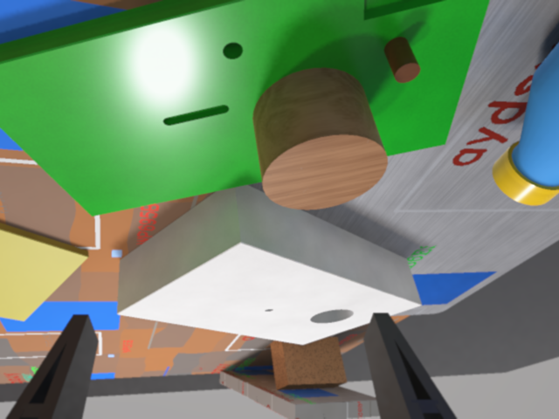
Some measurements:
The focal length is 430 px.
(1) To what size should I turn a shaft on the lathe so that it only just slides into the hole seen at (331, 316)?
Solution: about 1.4 in
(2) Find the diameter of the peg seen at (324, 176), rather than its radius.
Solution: about 1.9 in
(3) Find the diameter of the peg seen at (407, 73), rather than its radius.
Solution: about 0.3 in
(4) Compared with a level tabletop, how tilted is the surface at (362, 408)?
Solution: about 70°
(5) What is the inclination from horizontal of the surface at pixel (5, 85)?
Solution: about 0°
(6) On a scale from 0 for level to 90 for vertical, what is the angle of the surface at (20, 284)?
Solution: about 16°
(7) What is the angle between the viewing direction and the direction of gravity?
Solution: about 59°
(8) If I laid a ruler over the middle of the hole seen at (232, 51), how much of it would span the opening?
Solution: about 0.3 in
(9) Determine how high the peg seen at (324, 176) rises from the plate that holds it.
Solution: about 1.3 in
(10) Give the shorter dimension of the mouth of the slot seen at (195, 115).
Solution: about 0.2 in
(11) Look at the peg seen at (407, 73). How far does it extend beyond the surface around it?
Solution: about 0.6 in
